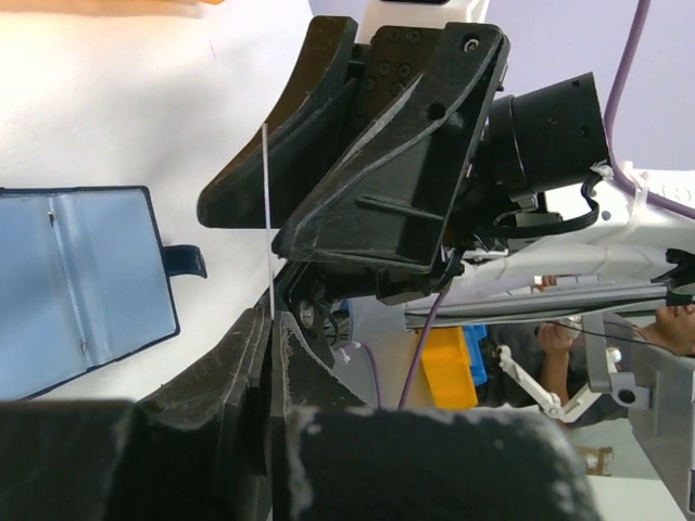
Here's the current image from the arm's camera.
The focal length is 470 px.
**Question:** How far laterally do the gripper fingers have to travel to be aligned with the dark navy bifold card holder located at (42, 266)?
A) right: 12.1 cm
B) left: 12.1 cm
**Answer:** B

**Question:** How far does the TCP still need to travel forward to reach the level of the dark navy bifold card holder located at (42, 266)?
A) 6.7 cm
B) 14.8 cm
**Answer:** A

